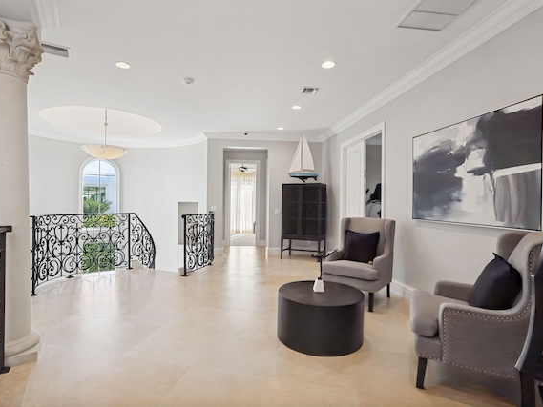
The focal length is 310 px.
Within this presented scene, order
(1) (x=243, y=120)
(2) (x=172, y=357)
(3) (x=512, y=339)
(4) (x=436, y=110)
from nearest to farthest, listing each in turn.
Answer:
(3) (x=512, y=339)
(2) (x=172, y=357)
(4) (x=436, y=110)
(1) (x=243, y=120)

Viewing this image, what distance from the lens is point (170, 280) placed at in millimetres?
4963

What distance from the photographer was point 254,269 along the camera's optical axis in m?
5.94

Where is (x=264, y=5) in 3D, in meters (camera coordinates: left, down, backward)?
(0.06, -1.65, -2.58)

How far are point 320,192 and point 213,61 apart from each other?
13.2 feet

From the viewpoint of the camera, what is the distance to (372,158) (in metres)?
6.61

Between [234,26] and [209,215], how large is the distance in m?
4.24

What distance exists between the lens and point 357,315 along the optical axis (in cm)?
276

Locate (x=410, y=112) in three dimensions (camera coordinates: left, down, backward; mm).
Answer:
(-1831, -1195, -4152)

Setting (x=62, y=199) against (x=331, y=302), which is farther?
(x=62, y=199)

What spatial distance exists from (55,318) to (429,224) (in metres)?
4.40

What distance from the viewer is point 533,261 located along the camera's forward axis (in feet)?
6.22

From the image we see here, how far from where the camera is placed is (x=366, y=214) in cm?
595

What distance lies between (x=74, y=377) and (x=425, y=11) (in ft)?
13.1

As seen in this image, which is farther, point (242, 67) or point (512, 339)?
point (242, 67)

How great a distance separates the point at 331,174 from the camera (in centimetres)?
719

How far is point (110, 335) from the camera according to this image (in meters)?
2.91

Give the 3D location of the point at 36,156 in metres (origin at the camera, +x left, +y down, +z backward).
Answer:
(5.82, -1.16, -7.46)

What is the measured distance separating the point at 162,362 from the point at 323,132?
605 centimetres

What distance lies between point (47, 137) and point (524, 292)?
375 inches

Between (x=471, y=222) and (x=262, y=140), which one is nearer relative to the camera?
(x=471, y=222)

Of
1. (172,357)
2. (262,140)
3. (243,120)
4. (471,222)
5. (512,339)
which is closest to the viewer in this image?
(512,339)

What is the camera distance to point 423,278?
3883 millimetres
